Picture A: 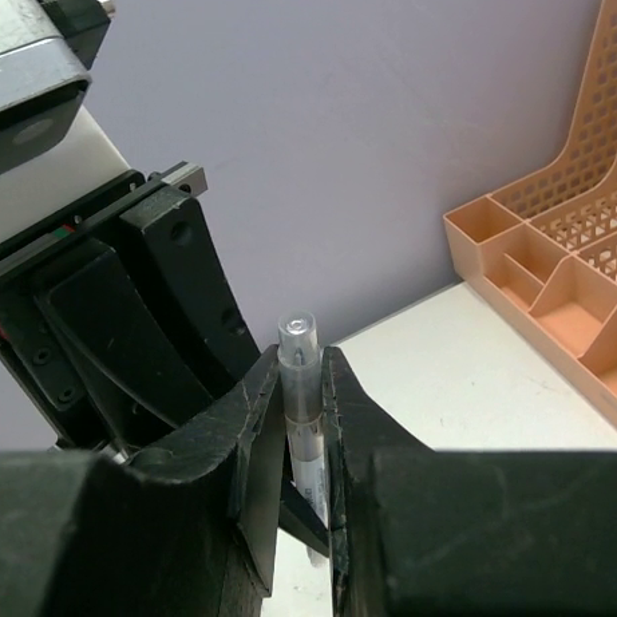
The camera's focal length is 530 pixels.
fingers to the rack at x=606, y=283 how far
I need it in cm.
approx 44.5 cm
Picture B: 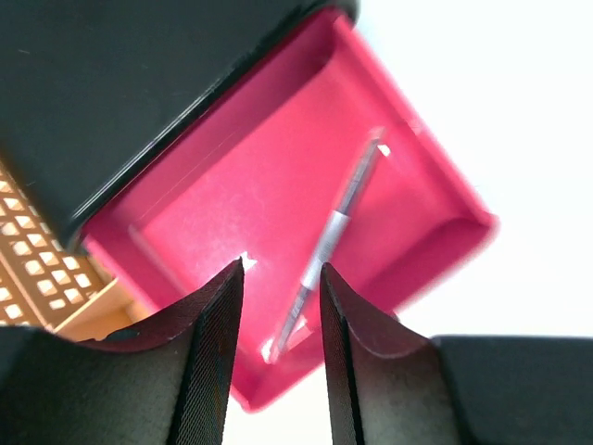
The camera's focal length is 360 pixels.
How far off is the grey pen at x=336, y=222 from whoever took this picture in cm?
20.9 cm or so.
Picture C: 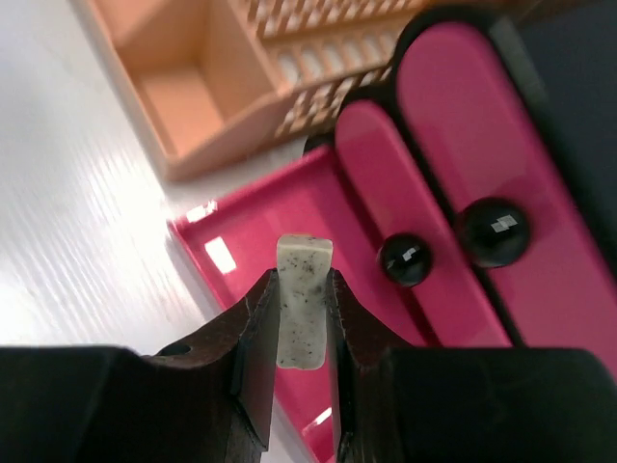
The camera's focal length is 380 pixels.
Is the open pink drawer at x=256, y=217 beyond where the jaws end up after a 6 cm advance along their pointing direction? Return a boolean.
true
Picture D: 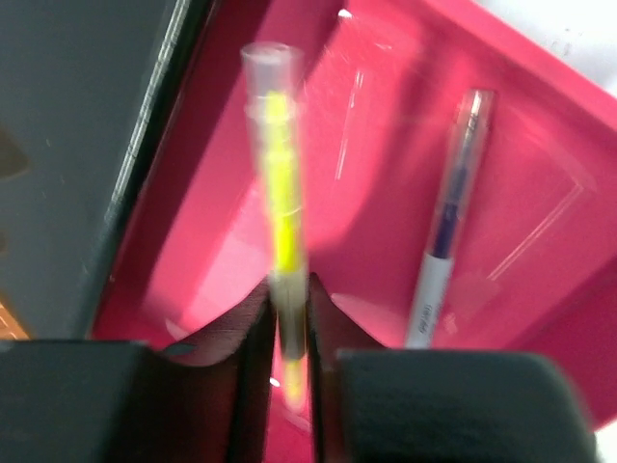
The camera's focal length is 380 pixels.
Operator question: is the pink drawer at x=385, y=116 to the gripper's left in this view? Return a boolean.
false
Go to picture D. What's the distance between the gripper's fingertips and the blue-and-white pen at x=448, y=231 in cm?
About 6.1 cm straight-line.
